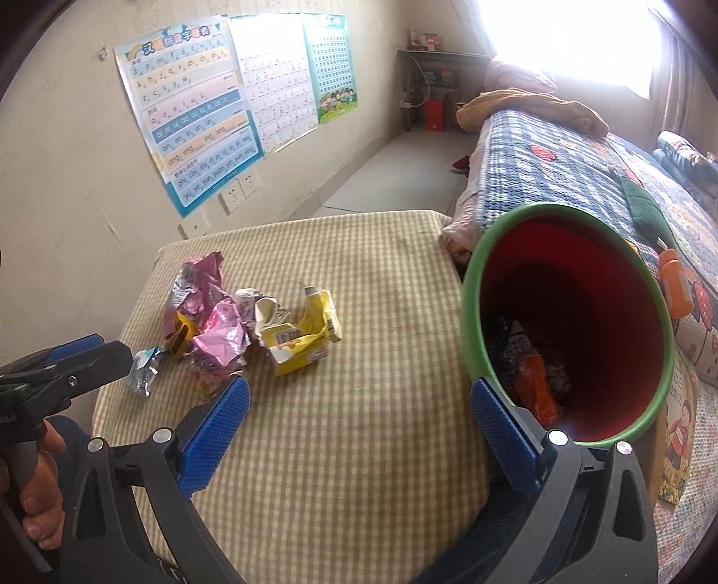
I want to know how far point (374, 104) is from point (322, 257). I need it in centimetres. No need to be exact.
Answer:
161 centimetres
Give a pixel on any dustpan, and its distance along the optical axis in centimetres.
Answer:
I can't tell, because I don't see any dustpan.
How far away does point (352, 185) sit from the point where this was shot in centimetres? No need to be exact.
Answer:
142 centimetres
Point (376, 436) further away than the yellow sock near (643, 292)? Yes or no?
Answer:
I don't see a yellow sock.
